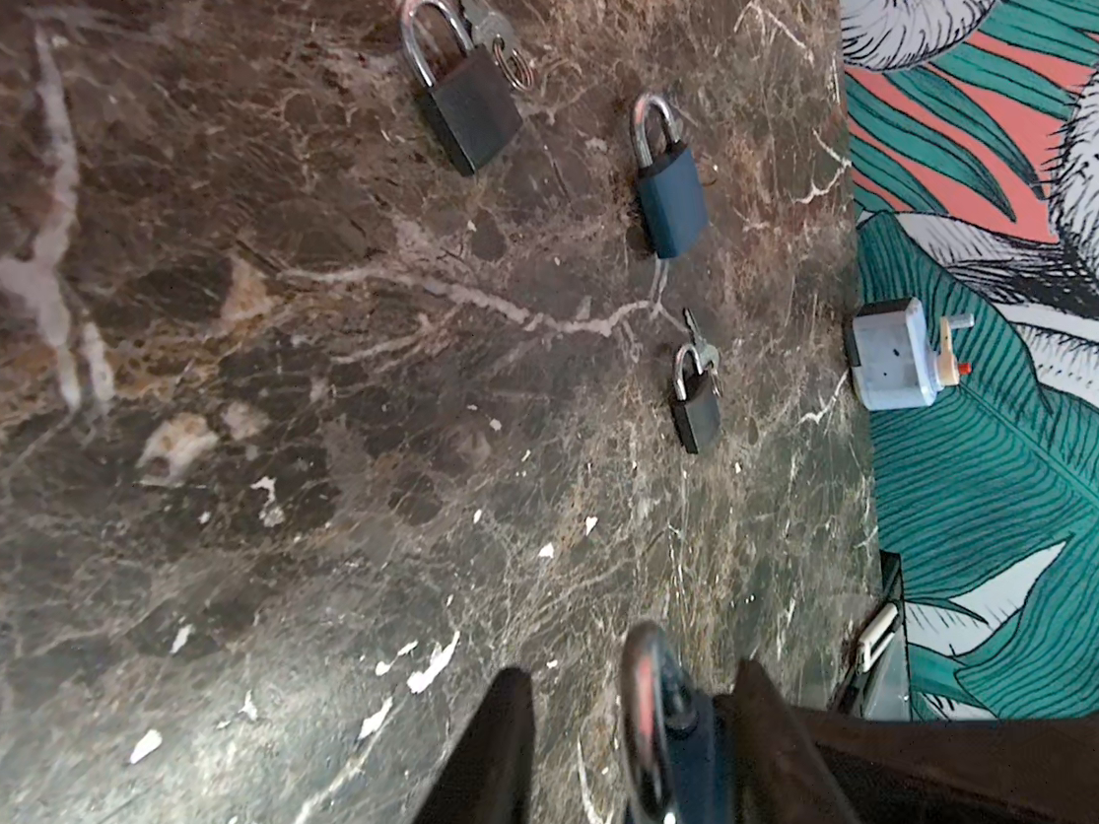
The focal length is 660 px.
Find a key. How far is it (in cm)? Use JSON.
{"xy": [487, 21], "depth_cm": 23.0}
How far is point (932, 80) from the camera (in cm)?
66.8
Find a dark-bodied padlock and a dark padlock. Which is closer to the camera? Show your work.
Dark-bodied padlock: at (467, 103), depth ≈ 21.1 cm
Dark padlock: at (697, 394), depth ≈ 33.6 cm
Compare the depths: 21.1 < 33.6
Closer: dark-bodied padlock
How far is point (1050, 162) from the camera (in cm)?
62.2
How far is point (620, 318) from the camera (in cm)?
30.1
